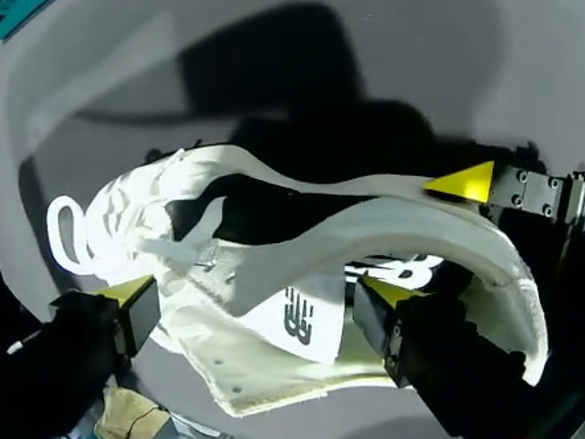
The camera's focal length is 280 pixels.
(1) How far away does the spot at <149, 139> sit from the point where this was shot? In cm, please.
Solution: 19.7 cm
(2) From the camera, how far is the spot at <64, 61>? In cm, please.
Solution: 19.5 cm
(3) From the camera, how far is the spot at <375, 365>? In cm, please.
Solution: 11.0 cm
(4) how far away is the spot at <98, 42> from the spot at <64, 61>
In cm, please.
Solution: 7.1 cm
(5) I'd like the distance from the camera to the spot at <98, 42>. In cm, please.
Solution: 18.0 cm
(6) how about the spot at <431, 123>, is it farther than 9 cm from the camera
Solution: Yes
